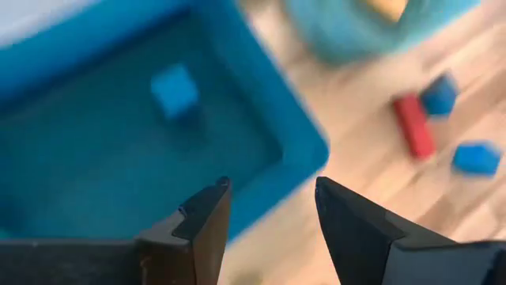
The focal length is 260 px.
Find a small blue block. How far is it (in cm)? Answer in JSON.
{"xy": [477, 158], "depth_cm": 28.7}
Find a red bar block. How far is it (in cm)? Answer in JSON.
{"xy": [412, 118], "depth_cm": 28.2}
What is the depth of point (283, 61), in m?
0.264
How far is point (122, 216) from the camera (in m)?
0.217
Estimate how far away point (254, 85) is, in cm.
23.8
